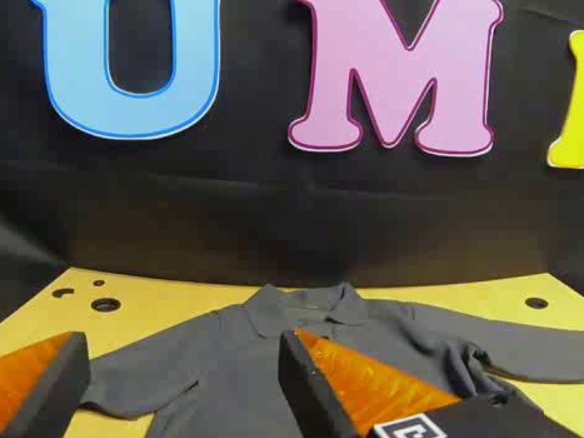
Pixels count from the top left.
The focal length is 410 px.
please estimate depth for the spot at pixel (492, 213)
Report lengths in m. About 0.711 m.
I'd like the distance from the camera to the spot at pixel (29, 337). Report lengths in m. About 0.481 m.
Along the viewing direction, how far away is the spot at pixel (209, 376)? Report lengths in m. About 0.479 m.
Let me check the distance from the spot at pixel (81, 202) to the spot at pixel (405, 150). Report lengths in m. About 0.570 m.
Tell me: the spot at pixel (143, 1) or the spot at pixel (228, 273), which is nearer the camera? The spot at pixel (143, 1).
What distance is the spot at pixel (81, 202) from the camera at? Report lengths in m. About 0.642 m.
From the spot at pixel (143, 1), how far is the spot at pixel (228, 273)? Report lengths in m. About 0.560 m.
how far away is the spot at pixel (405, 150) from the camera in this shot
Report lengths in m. About 0.635 m.
